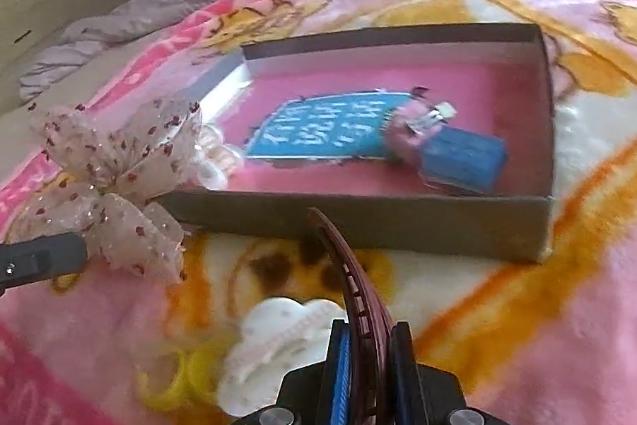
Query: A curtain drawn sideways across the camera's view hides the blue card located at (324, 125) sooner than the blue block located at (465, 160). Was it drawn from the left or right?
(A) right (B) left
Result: (B) left
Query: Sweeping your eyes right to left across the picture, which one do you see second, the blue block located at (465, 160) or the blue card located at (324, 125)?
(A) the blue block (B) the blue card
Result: (B) the blue card
